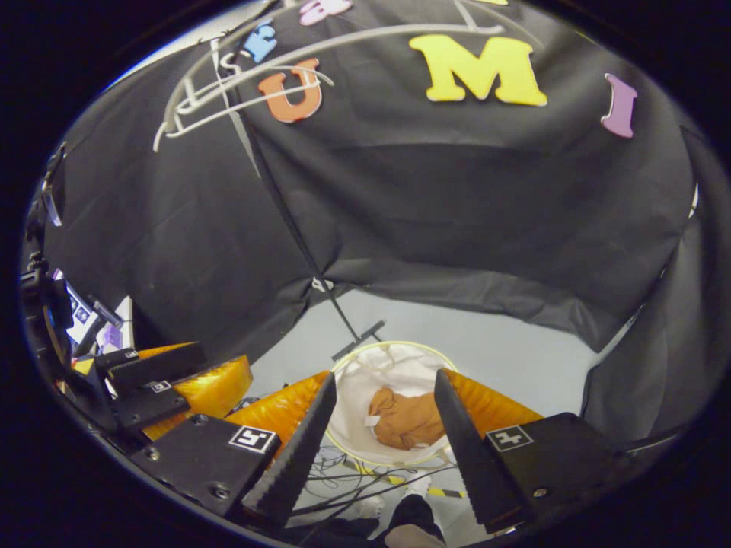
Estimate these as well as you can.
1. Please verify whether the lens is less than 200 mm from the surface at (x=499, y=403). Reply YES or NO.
YES.
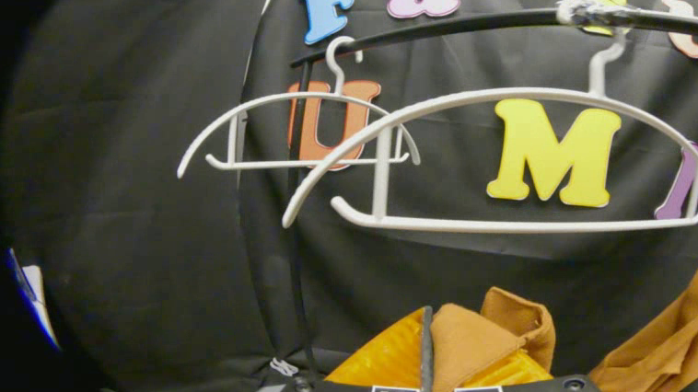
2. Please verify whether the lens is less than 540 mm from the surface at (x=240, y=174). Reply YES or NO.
NO.
